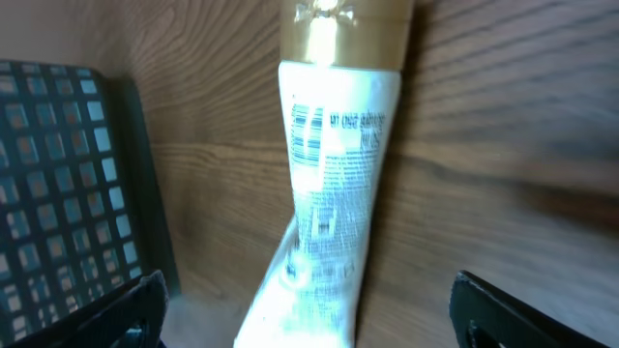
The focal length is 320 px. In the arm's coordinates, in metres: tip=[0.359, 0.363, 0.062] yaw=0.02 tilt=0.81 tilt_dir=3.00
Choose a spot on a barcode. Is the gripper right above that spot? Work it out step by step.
Barcode: at (306, 136)
Spot straight below the gripper: (418, 217)
Gap right in the picture ≈ -0.023 m
Gap up in the picture ≈ 0.039 m
Picture right, in the arm's axes = (cos(yaw), sin(yaw)) = (cos(0.02), sin(0.02)) = (1.000, 0.020)
Picture up, in the arm's axes = (-sin(yaw), cos(yaw)) = (-0.020, 1.000)
Move = gap right * picture right + gap up * picture up = -0.023 * (1.000, 0.020) + 0.039 * (-0.020, 1.000) = (-0.024, 0.039) m
Goal = tip + move = (0.359, 0.363) + (-0.024, 0.039) = (0.335, 0.402) m
Distance to move = sqrt((-0.024)^2 + 0.039^2) = 0.046 m
Lined up (within 0.02 m)? 0.046 >= 0.02, so no
